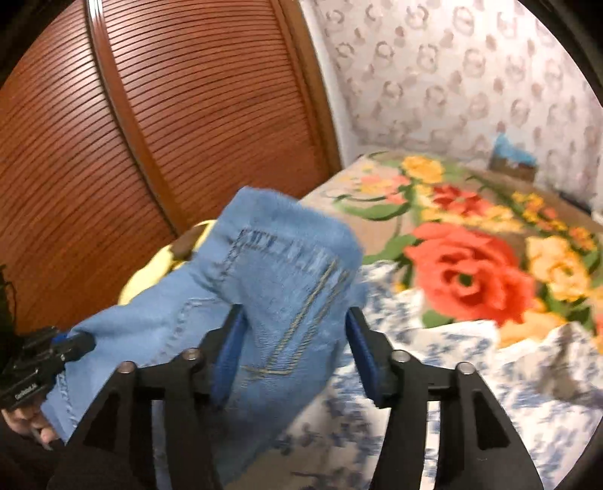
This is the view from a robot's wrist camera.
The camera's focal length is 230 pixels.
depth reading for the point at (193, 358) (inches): 2.8
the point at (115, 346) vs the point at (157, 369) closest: point at (157, 369)
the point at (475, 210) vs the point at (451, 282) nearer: point at (451, 282)
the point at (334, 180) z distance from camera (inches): 37.3
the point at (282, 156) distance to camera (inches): 33.5
